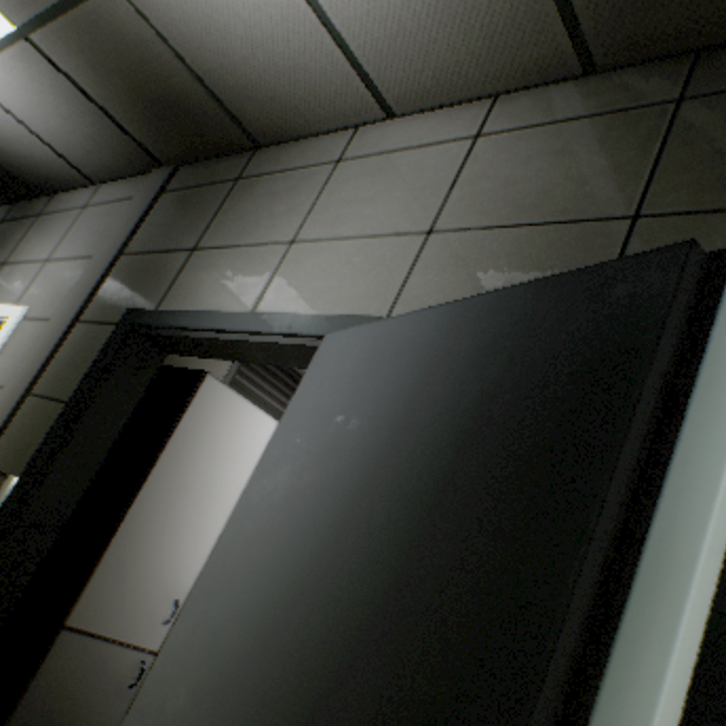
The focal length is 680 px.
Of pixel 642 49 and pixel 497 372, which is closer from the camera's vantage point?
pixel 497 372

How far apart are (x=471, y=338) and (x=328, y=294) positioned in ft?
4.01

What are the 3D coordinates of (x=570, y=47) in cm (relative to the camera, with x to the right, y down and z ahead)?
(76, -112, 246)

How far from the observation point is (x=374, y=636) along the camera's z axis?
4.22ft

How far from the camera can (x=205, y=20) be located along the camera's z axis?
326cm

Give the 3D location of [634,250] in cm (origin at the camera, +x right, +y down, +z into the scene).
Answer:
(80, -32, 194)

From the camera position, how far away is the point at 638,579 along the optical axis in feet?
2.32

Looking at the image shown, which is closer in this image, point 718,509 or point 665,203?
point 718,509

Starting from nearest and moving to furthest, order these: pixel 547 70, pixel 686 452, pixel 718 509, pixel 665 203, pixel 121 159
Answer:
1. pixel 718 509
2. pixel 686 452
3. pixel 665 203
4. pixel 547 70
5. pixel 121 159

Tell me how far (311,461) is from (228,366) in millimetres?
2960

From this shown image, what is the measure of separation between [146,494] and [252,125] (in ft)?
6.69

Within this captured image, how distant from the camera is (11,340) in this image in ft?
15.2

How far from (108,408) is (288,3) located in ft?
6.64

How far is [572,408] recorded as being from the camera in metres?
1.21

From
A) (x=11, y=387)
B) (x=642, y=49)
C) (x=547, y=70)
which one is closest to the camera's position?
(x=642, y=49)

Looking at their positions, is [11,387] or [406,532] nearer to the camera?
[406,532]

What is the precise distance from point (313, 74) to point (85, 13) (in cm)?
126

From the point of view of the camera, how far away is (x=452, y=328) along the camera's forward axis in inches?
68.3

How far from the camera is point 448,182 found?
270 centimetres

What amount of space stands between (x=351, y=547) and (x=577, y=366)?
66cm

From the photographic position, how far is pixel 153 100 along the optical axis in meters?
4.03

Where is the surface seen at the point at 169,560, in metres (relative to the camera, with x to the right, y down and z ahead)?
(-1.05, 1.11, 3.81)

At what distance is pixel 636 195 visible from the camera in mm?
2058
